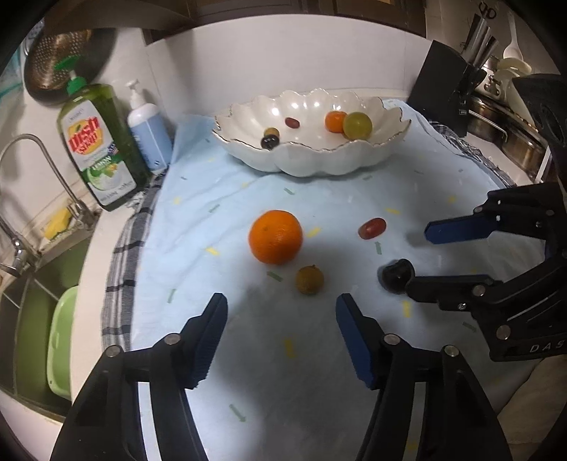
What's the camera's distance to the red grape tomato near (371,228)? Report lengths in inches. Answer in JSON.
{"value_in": 7.4}
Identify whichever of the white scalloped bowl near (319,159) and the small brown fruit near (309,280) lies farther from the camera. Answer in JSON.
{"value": "white scalloped bowl"}
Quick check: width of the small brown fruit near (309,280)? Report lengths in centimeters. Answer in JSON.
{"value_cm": 2.2}
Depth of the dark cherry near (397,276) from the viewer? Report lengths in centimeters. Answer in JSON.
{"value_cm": 14.4}
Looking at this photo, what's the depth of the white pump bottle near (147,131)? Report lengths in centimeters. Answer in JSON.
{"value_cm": 27.1}
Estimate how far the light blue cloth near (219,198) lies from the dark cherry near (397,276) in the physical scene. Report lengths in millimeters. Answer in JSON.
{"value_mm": 208}
